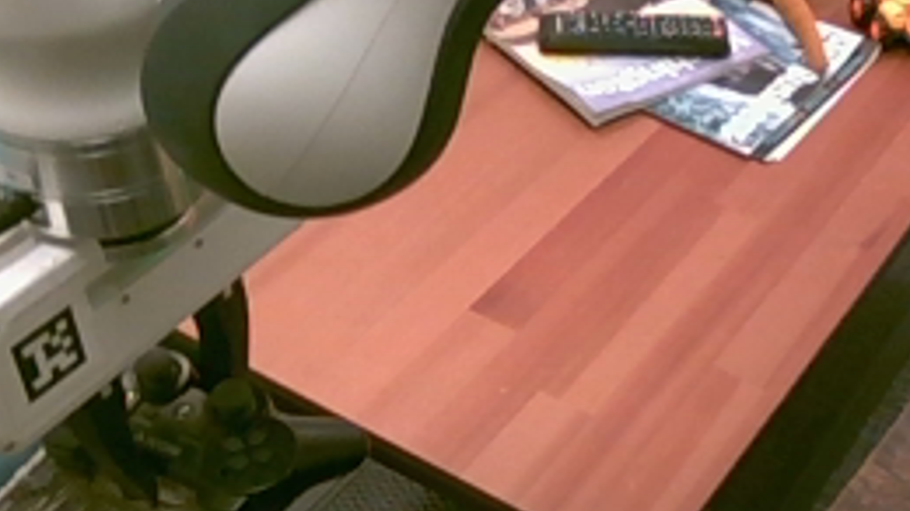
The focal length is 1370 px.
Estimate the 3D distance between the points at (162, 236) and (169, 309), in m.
0.05
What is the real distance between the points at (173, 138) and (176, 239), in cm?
16.0
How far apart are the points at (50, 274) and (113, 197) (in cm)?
4.2
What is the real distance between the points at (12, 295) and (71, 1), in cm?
12.0
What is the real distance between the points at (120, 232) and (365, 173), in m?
0.15
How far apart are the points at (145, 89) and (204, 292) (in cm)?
13.3
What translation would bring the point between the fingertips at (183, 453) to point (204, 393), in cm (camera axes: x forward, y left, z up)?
0.5, -0.9, 3.0
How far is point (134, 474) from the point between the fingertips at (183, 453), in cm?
4.6
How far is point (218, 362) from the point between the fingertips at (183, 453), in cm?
5.6
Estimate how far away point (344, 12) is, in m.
0.42
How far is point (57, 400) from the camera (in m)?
0.57
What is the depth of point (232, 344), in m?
0.68
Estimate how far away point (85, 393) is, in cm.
59.7
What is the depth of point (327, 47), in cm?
42.2
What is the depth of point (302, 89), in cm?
42.6
